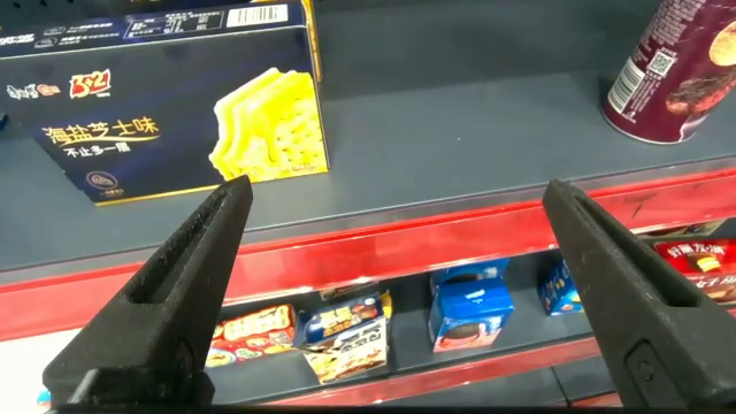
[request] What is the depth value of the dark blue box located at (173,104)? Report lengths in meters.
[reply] Looks like 0.208 meters.
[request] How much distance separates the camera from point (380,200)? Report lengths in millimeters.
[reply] The depth is 249 millimeters.
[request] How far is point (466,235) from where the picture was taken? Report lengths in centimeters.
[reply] It's about 25.8 centimeters away.
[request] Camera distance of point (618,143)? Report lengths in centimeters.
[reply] 28.1 centimeters or so.
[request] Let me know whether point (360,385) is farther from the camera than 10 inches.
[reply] Yep.
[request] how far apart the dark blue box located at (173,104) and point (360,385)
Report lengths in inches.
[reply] It's about 18.9 inches.
